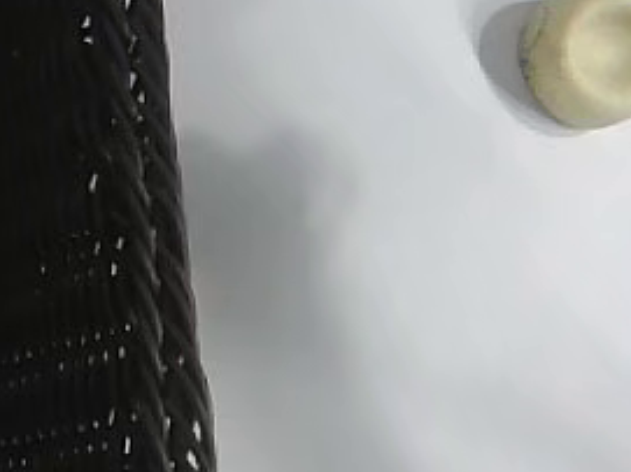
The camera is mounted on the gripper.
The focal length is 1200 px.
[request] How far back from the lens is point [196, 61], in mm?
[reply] 451 mm
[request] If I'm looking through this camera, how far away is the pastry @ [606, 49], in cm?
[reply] 51.4 cm
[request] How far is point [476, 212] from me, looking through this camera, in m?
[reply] 0.501 m
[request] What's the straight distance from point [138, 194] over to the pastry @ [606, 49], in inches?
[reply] 10.8 in
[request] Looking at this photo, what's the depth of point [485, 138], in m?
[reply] 0.515 m
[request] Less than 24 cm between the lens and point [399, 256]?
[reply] no
